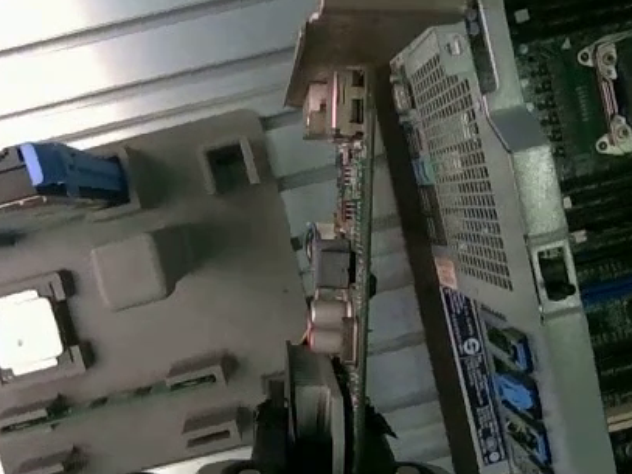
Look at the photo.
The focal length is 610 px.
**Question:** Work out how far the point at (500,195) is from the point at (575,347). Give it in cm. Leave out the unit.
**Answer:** 6.6

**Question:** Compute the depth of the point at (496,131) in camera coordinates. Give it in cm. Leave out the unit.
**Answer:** 24.1

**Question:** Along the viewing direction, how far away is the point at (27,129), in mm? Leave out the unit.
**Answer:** 385

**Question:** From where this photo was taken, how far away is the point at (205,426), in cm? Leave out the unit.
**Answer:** 37.6

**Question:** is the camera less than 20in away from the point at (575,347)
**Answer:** yes

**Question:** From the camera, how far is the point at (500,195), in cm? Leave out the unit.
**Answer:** 25.1

